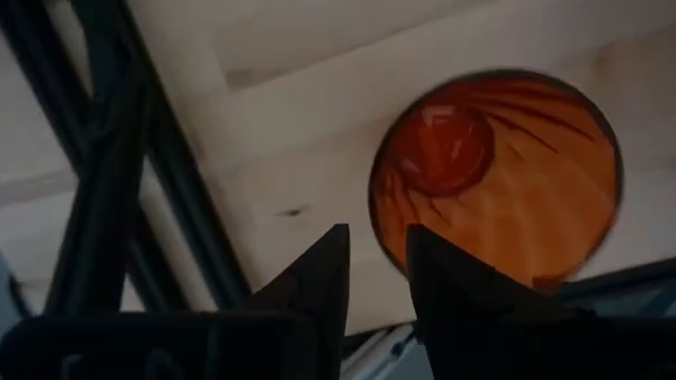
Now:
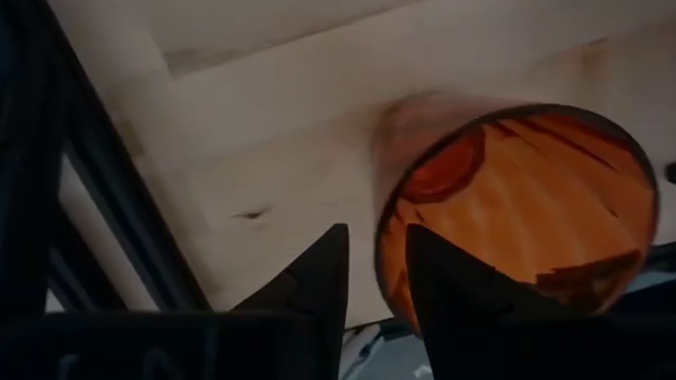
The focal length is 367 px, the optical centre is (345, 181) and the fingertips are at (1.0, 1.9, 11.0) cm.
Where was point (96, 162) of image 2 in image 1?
[169, 162]
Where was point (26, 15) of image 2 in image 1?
[129, 49]
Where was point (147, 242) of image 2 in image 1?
[205, 234]
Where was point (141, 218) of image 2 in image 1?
[201, 212]
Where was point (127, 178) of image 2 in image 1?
[191, 176]
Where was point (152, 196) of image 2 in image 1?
[210, 194]
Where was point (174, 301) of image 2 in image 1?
[226, 291]
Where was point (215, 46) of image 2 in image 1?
[265, 65]
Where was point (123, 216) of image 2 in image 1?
[187, 209]
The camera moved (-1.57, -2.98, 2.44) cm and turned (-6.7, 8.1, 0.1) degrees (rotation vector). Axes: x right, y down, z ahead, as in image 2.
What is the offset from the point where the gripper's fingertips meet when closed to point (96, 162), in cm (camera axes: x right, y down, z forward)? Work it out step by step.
Match in image 1: (169, 162)
Lens distortion: small
Corrected for the turn = (169, 162) rotated by (6.7, -8.1, -0.1) degrees = (97, 115)
Disparity in y = 115 − 162 = -47 px
Pixels from centre = 115 − 181 = -66 px
Depth = (focal length × move down − pixels from centre × move ahead) ÷ disparity = (367 × (-2.98) − (-66) × 2.44) ÷ (-47) = (-1093.66 − (-161.04)) ÷ (-47) = -932.62 ÷ (-47) = 19.8 cm
Right of the camera ≈ -13.6 cm
Down from the camera ≈ -1.0 cm
From the fingertips = (right, down, depth) − fingertips = (-13.6, -1.0, 19.8) − (1.0, 1.9, 11.0) = (-14.6, -2.9, 8.8) cm
Is that point where the fingertips would close? no
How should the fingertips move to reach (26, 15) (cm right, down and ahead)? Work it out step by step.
Match in image 1: (129, 49)
Lens distortion: small
Corrected for the turn = (129, 49) rotated by (6.7, -8.1, -0.1) degrees = (37, -19)
Disparity in y = -19 − 15 = -34 px
Pixels from centre = -19 − 181 = -200 px
Depth = (focal length × move down − pixels from centre × move ahead) ÷ disparity = (367 × (-2.98) − (-200) × 2.44) ÷ (-34) = (-1093.66 − (-488)) ÷ (-34) = -605.66 ÷ (-34) = 17.8 cm
Right of the camera ≈ -15.7 cm
Down from the camera ≈ -8.1 cm
From the fingertips = (right, down, depth) − fingertips = (-15.7, -8.1, 17.8) − (1.0, 1.9, 11.0) = (-16.7, -10.0, 6.8) cm
Is that point where the fingertips would close? no
